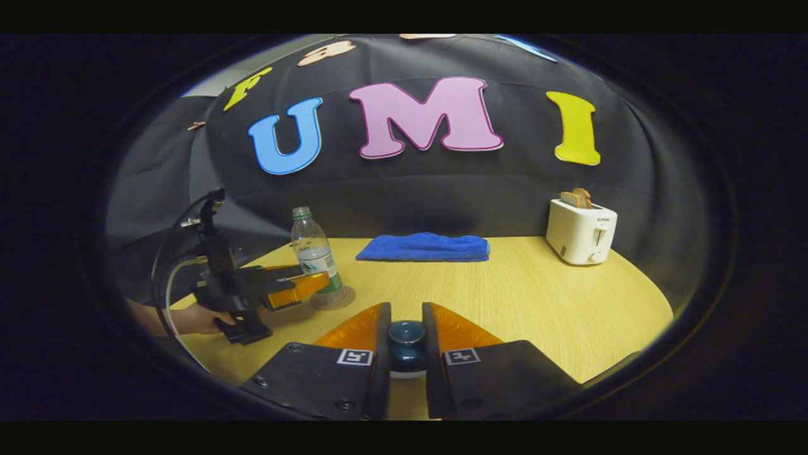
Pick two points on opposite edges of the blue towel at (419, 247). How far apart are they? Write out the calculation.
Actual size ≈ 33.8 cm
Edge pixels: (366, 247), (489, 247)
Size in the image = 489 - 366 = 123 px
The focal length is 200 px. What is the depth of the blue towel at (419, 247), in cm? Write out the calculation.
Distance from the camera = focal length * actual size / size in the image = 200 * 33.8 / 123 = 55.0 cm
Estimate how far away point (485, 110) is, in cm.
39.8
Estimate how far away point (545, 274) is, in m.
0.359
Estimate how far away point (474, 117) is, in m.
0.414
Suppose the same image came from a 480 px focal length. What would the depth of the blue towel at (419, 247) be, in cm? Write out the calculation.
Distance from the camera = focal length * actual size / size in the image = 480 * 33.8 / 123 = 131.9 cm
